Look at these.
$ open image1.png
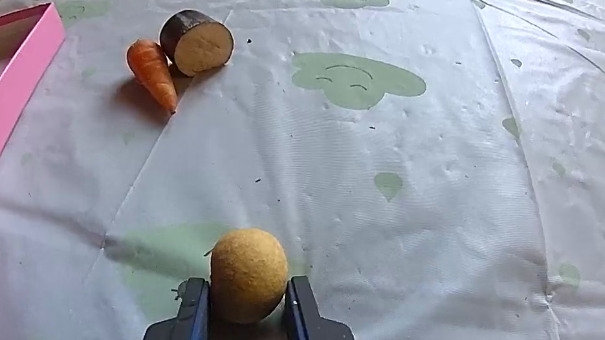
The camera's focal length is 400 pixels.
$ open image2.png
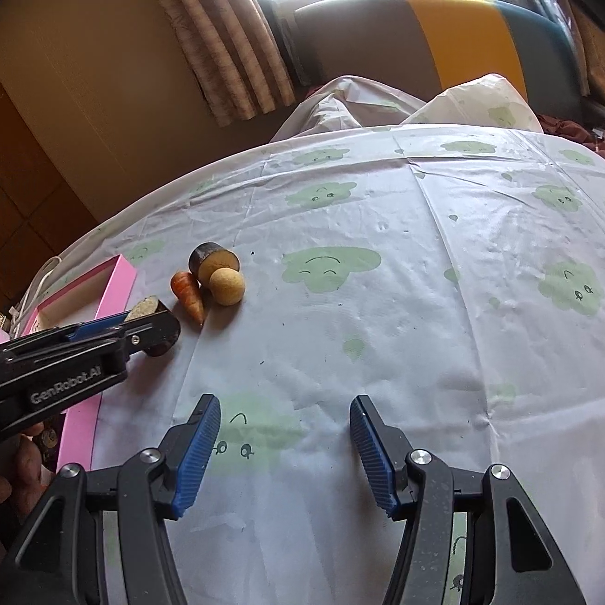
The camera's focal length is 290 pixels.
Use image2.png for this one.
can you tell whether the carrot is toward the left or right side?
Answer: left
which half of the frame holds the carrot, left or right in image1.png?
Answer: left
